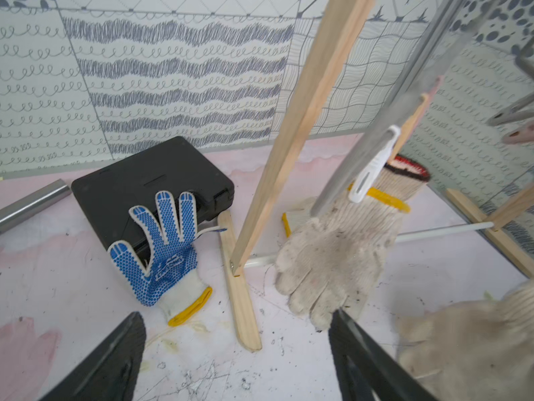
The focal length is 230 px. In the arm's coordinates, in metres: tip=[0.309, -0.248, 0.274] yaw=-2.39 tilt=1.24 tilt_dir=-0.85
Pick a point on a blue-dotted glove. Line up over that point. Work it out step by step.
Blue-dotted glove: at (160, 251)
Where the gripper would land: (217, 393)
Gap right in the image ≈ -0.094 m
Gap up in the image ≈ 0.145 m
Image right, in the arm's axes = (cos(yaw), sin(yaw)) = (cos(-2.39), sin(-2.39)) = (-0.731, -0.683)
Image up, in the arm's axes = (-sin(yaw), cos(yaw)) = (0.683, -0.731)
Move = gap right × image right + gap up × image up = -0.094 × (-0.731, -0.683) + 0.145 × (0.683, -0.731) = (0.168, -0.042) m
Goal = tip + move = (0.309, -0.248) + (0.168, -0.042) = (0.477, -0.290) m
Distance to move = √(0.168² + (-0.042)²) = 0.173 m
Lined up before moving (within 0.02 m)? 0.173 ≥ 0.02, so no
